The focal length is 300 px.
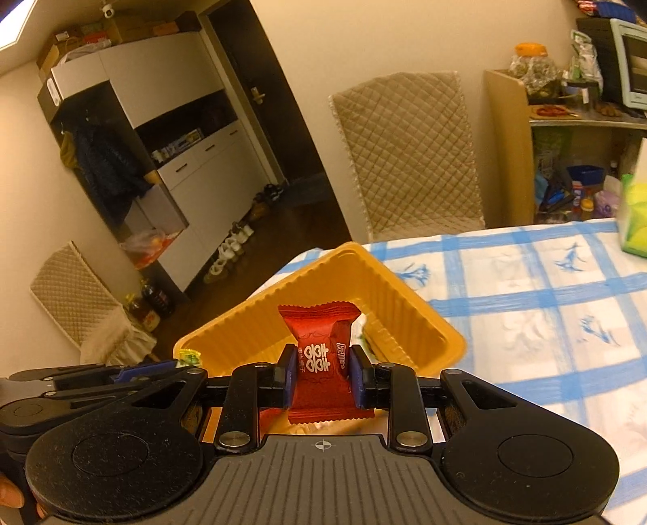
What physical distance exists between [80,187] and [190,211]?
2.913ft

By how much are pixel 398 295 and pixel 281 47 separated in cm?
114.8

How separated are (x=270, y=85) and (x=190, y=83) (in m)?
0.791

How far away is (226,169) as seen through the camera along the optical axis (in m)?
2.445

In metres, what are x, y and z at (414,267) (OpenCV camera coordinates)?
(0.124, -0.016, 0.400)

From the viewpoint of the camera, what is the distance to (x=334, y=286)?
38.4 cm

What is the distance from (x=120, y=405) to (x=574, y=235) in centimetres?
49.9

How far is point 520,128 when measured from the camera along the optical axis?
62.0 centimetres

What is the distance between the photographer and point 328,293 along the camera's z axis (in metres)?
0.385

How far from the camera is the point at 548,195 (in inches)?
27.75

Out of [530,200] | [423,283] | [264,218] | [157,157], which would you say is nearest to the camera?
[423,283]

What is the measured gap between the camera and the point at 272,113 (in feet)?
8.737

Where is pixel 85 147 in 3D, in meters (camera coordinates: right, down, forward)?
(-1.591, -0.883, 1.406)

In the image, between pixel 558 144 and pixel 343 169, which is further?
pixel 343 169

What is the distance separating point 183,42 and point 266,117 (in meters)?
1.187

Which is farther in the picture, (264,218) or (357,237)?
(264,218)

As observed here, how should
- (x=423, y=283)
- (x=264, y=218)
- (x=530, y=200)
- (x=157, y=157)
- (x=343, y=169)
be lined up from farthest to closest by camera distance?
(x=264, y=218), (x=157, y=157), (x=343, y=169), (x=530, y=200), (x=423, y=283)

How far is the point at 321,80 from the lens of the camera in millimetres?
982

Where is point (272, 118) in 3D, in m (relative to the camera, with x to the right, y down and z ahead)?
(-0.508, -1.610, 2.700)

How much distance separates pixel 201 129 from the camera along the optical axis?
234.6 cm

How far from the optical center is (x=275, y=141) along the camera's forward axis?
287.0 centimetres

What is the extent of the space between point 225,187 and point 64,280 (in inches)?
60.66

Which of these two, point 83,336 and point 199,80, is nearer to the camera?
point 83,336
